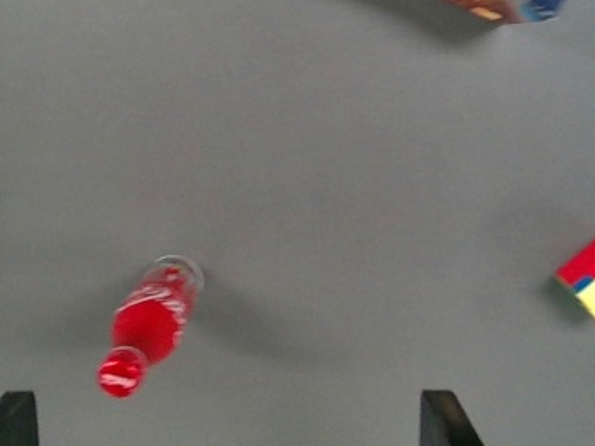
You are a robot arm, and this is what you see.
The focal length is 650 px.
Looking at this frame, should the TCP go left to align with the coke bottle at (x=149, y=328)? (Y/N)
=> Y.
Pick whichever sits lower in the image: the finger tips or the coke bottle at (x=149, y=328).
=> The finger tips.
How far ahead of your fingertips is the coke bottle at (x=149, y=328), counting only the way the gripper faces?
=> 313 mm.
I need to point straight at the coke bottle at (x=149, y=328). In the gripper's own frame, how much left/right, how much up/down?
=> Left 75 mm / down 97 mm.
